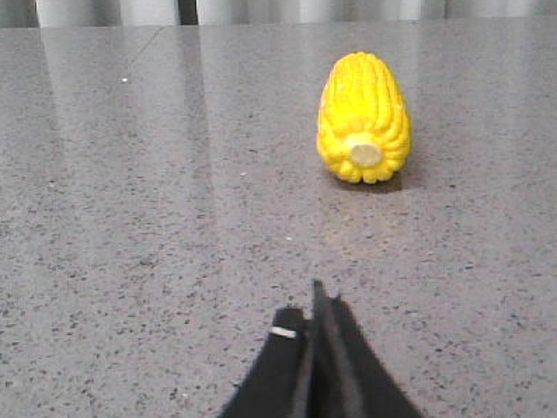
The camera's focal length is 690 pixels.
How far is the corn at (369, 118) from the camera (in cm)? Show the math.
Physical span ≈ 5.1 cm
Edge pixels: (317, 116), (410, 120)
Span in pixels = √((410 − 317)² + (120 − 116)²) = 93 px
Depth = focal length × physical span ÷ span in pixels = 690 × 5.1 ÷ 93 = 37.8 cm
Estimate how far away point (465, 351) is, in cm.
25.2
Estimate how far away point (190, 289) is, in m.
0.292
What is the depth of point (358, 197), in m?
0.367
